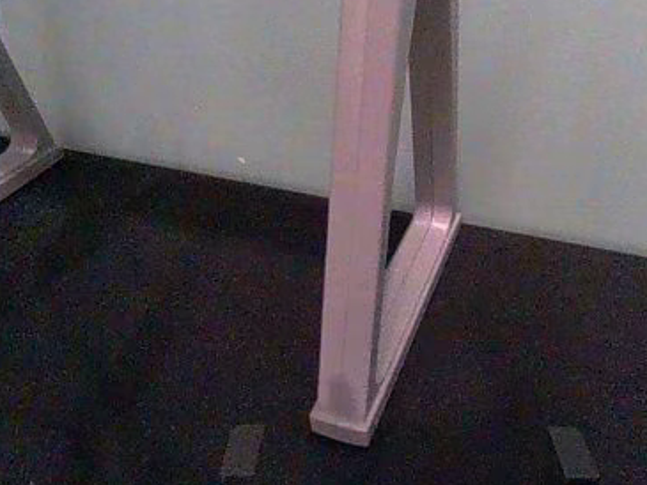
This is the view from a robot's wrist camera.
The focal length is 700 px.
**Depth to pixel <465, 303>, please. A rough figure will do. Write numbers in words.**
thirty-five centimetres

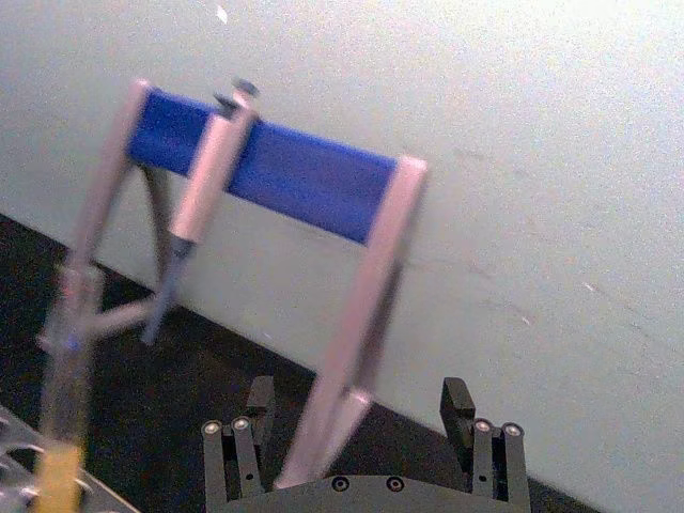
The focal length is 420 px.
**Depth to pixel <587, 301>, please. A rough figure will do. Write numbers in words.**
thirty-eight centimetres

